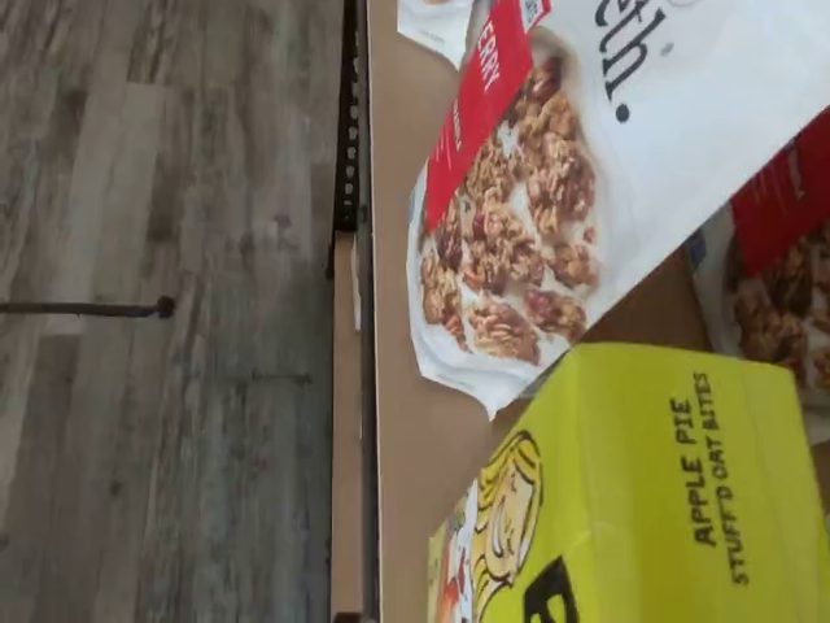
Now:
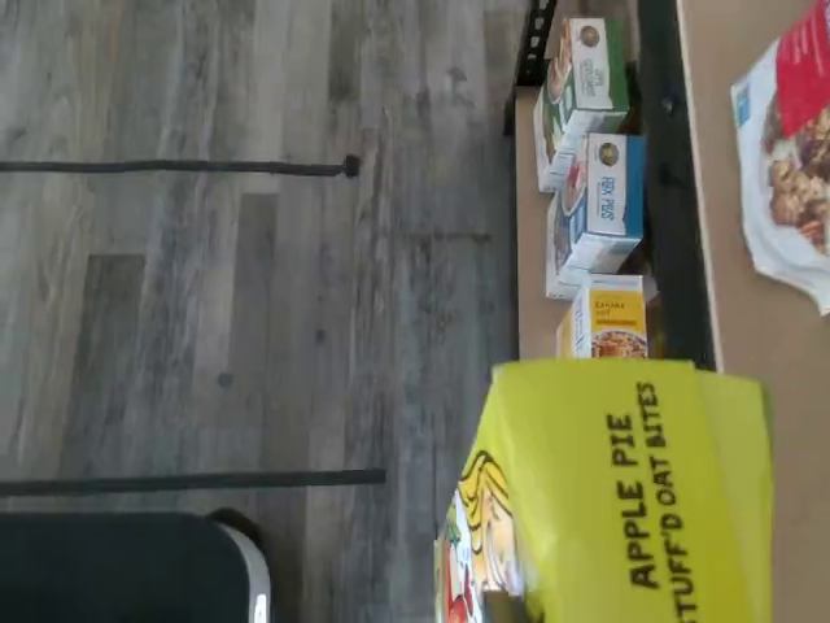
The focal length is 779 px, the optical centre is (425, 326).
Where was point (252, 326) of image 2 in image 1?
[37, 479]
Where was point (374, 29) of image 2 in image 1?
[199, 177]
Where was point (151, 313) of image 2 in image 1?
out of view
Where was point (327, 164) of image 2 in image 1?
[139, 304]
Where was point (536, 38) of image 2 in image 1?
[349, 185]
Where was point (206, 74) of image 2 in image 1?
[17, 215]
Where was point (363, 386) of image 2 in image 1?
[161, 543]
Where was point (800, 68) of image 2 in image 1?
[438, 164]
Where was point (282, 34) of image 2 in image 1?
[102, 178]
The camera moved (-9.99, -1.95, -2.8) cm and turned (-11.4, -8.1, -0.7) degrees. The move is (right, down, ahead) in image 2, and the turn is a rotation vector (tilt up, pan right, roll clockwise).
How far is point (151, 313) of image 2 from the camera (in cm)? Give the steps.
Same point in image 1: out of view, so can't triangulate
Depth by eye ≈ 110.3 cm
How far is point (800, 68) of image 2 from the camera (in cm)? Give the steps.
Same point in image 1: (438, 164)
Lens distortion: small
Without the rotation = (438, 164) rotated by (11.4, 8.1, 0.7) degrees = (557, -10)
Shift in x = 557 - 800 = -243 px
Pixels from centre = 557 - 425 = 132 px
Depth = (focal length · move right - pixels from centre · move ahead) / shift = (779 · (-9.99) - 132 · (-2.8)) / (-243) = (-7782.21 - (-369.6)) / (-243) = -7412.61 / (-243) = 30.5 cm
